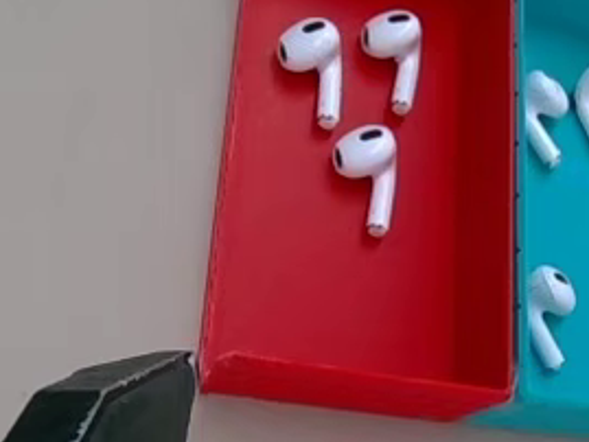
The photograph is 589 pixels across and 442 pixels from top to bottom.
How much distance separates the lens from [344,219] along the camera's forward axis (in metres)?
0.248

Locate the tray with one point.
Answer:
(377, 370)

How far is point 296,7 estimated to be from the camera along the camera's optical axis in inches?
10.68

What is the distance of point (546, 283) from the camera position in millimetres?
251

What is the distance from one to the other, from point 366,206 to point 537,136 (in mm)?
68

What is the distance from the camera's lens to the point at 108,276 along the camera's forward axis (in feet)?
0.730

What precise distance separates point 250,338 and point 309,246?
3.2 centimetres

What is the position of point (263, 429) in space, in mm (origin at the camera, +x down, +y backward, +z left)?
(53, -217, 8)

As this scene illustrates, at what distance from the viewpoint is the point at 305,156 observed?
0.826 ft

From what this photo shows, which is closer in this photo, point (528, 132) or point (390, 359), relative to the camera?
point (390, 359)

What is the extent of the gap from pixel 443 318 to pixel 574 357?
4.6 cm

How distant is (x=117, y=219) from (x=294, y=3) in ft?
0.294

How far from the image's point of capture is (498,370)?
0.714ft

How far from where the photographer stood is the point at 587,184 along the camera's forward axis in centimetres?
28.3

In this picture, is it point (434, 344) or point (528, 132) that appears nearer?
point (434, 344)

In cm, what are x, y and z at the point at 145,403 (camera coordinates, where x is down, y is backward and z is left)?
(1.8, -8.6, 1.4)

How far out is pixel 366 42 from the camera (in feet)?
0.882
